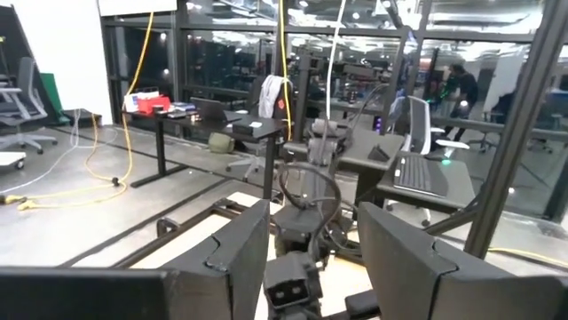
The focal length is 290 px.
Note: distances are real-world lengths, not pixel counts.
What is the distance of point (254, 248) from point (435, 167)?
148.7 cm

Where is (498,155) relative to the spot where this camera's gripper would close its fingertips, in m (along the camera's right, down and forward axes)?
(0.420, -0.035, 0.467)

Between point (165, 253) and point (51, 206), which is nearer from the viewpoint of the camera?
point (165, 253)

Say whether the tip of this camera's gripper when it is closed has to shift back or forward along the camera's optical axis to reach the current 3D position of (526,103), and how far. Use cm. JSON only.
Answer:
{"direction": "forward", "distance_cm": 41.9}

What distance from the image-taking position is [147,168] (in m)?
3.525

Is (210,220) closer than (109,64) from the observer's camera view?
Yes

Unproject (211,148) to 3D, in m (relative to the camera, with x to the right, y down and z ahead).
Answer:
(-1.131, -0.211, 4.333)

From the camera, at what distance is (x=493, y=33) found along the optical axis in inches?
115.77

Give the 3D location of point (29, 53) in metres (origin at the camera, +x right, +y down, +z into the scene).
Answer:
(-3.841, -1.629, 4.249)

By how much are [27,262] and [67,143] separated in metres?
2.767

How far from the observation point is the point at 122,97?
5.133 m

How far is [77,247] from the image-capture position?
207.2 cm

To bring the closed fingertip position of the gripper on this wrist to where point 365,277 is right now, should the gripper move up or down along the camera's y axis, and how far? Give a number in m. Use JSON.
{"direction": "down", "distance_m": 0.276}

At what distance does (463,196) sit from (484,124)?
259.8 centimetres

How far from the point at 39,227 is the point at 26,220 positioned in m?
0.189

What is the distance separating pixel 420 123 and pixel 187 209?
2295mm

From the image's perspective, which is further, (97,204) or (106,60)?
(106,60)

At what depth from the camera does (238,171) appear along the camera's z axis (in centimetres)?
371.7

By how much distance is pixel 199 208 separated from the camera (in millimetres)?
2742

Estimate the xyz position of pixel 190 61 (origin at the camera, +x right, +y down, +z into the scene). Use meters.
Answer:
(-1.460, -1.531, 4.336)

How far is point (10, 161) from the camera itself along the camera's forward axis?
3051 millimetres

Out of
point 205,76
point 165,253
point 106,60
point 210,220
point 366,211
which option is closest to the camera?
point 366,211

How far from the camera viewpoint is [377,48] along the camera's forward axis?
3.325 metres

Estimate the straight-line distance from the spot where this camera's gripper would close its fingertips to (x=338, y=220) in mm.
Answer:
752

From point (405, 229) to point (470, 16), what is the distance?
12.443 ft

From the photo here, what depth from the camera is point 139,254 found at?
28.59 inches

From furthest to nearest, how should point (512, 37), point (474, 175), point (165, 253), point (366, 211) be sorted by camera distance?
point (474, 175) > point (512, 37) > point (165, 253) > point (366, 211)
